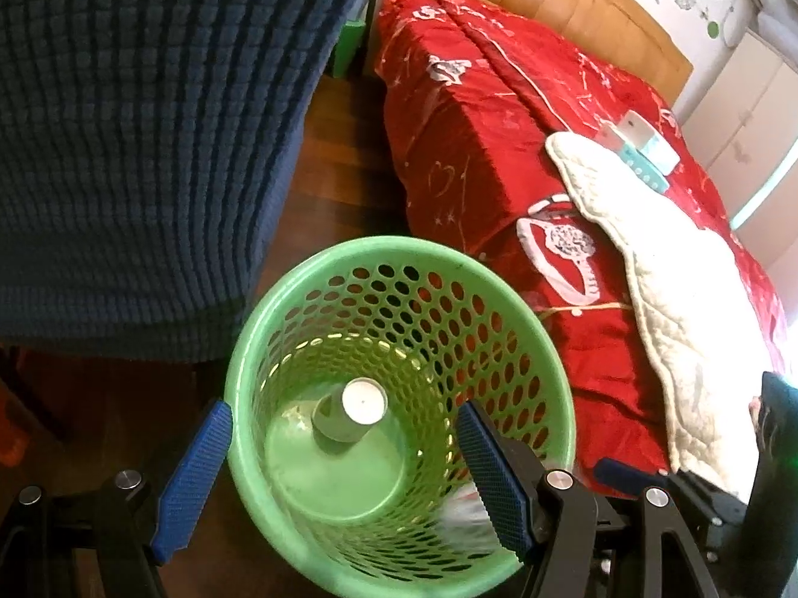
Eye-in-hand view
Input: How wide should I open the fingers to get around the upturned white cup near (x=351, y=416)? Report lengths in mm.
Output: 56 mm
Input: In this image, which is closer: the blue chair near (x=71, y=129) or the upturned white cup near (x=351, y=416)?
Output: the blue chair
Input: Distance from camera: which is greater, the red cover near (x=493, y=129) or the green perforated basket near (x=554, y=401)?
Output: the red cover
